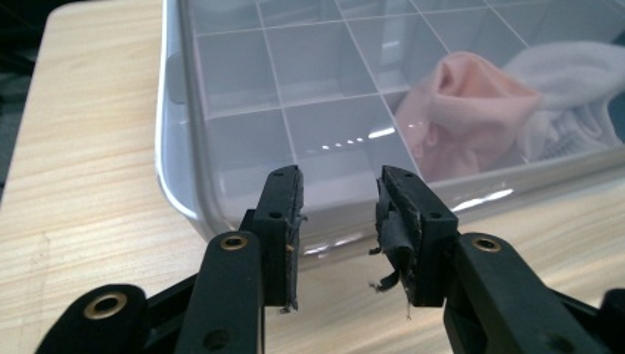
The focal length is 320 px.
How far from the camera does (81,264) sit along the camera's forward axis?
0.635ft

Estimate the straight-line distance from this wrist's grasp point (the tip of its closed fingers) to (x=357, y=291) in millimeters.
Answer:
99

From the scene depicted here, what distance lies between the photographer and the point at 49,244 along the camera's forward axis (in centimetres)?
20.0

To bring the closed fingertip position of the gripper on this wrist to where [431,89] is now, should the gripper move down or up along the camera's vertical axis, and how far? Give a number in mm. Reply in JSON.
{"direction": "up", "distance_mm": 54}

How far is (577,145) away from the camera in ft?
0.58

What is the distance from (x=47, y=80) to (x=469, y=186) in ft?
1.13

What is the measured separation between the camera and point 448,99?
0.16m

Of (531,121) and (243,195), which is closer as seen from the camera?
(531,121)

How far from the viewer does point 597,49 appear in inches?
7.03

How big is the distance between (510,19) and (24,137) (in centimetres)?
40.0

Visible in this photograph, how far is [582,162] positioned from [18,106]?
1.53 m

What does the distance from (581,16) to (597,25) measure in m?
0.01

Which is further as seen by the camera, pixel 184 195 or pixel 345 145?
pixel 345 145

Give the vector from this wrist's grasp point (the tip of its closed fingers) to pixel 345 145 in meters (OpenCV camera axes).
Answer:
(0.015, -0.031, 0.120)

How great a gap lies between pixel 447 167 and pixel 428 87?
4.6 centimetres

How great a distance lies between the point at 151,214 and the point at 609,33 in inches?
13.53

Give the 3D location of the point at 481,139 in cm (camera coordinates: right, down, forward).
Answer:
(8.9, -2.0, 16.8)

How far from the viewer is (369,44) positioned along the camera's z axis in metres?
0.26

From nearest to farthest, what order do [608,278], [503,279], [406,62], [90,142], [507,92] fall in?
[503,279]
[507,92]
[608,278]
[90,142]
[406,62]

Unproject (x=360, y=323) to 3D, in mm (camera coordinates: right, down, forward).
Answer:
(27, 83, 180)

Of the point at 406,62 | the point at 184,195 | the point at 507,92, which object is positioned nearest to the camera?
the point at 184,195

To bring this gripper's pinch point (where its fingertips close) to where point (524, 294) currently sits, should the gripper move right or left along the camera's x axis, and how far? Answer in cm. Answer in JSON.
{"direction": "right", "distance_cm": 2.6}

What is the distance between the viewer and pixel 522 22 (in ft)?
0.86

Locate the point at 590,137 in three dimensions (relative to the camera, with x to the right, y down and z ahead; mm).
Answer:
(153, -22, 175)

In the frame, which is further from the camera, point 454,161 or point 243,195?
point 243,195

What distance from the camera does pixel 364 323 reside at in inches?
7.09

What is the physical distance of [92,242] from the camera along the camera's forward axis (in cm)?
20.1
